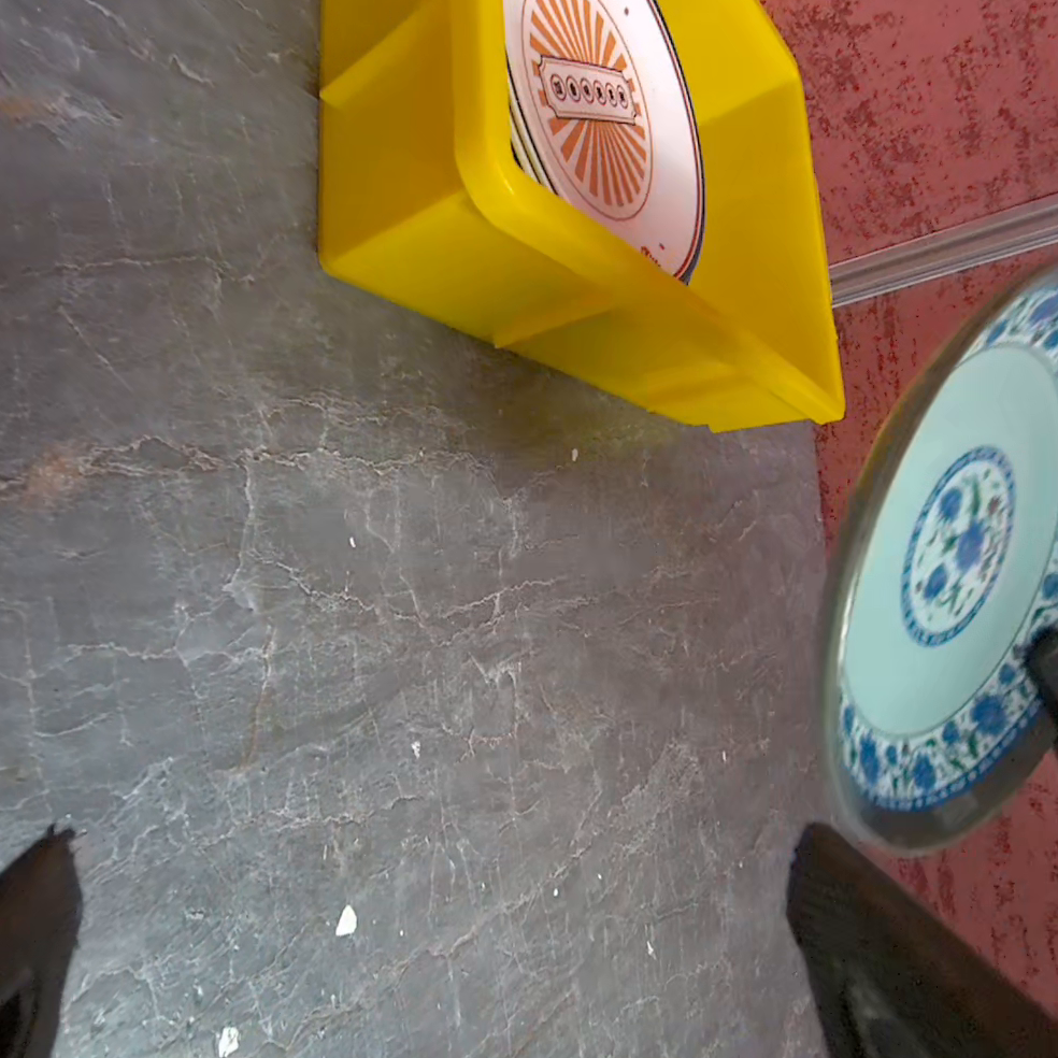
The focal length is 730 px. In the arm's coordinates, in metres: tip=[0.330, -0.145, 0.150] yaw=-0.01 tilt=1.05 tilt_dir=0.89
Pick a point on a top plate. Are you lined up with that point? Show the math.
Top plate: at (991, 534)
Going straight down, the gripper lands at: (35, 775)
Gap right in the picture: about 0.181 m
Gap up in the picture: about 0.059 m
Picture right, in the arm's axes = (cos(yaw), sin(yaw)) = (cos(-0.01), sin(-0.01)) = (1.000, -0.010)
Picture up, in the arm's axes = (-sin(yaw), cos(yaw)) = (0.010, 1.000)
Move = gap right * picture right + gap up * picture up = 0.181 * (1.000, -0.010) + 0.059 * (0.010, 1.000) = (0.182, 0.057) m
New position = tip + move = (0.330, -0.145) + (0.182, 0.057) = (0.512, -0.088) m
Distance to move = sqrt(0.182^2 + 0.057^2) = 0.191 m
Lined up (within 0.02 m)? 0.191 >= 0.02, so no
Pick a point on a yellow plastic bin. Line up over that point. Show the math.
Yellow plastic bin: at (446, 230)
Going straight down, the gripper lands at: (35, 775)
Gap right in the picture: about 0.083 m
Gap up in the picture: about 0.158 m
Picture right, in the arm's axes = (cos(yaw), sin(yaw)) = (cos(-0.01), sin(-0.01)) = (1.000, -0.010)
Picture up, in the arm's axes = (-sin(yaw), cos(yaw)) = (0.010, 1.000)
Move = gap right * picture right + gap up * picture up = 0.083 * (1.000, -0.010) + 0.158 * (0.010, 1.000) = (0.085, 0.157) m
New position = tip + move = (0.330, -0.145) + (0.085, 0.157) = (0.415, 0.012) m
Distance to move = sqrt(0.085^2 + 0.157^2) = 0.179 m
Already lined up (within 0.02 m)? 0.179 >= 0.02, so no
